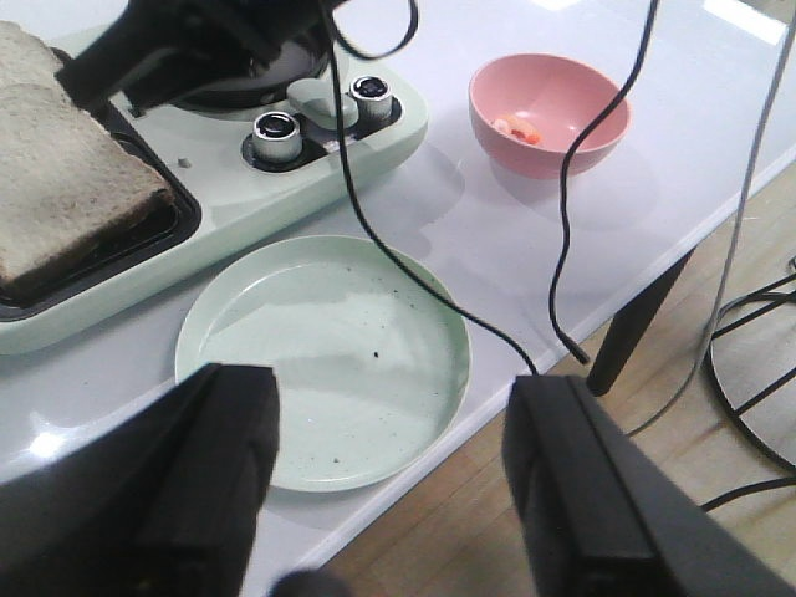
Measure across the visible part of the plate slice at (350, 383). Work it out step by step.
Physical size: about 17.8 cm
Edges: (239, 261), (417, 456)
Apparent size = sqrt((417 - 239)^2 + (456 - 261)^2) = 264 px
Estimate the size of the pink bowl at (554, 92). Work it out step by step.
Physical size: about 10.6 cm
Edges: (480, 69), (576, 136)
Apparent size = sqrt((576 - 480)^2 + (136 - 69)^2) = 117 px
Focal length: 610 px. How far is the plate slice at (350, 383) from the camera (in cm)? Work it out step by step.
Distance = focal length * physical size / apparent size = 610 * 17.8 / 264 = 41.1 cm
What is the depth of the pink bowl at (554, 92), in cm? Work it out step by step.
Distance = focal length * physical size / apparent size = 610 * 10.6 / 117 = 55.3 cm
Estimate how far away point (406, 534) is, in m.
1.084
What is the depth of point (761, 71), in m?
0.661
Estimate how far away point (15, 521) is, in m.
0.068
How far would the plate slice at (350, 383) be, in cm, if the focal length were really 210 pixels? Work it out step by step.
Distance = focal length * physical size / apparent size = 210 * 17.8 / 264 = 14.2 cm
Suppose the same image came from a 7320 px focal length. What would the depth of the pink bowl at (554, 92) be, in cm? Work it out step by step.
Distance = focal length * physical size / apparent size = 7320 * 10.6 / 117 = 663.2 cm
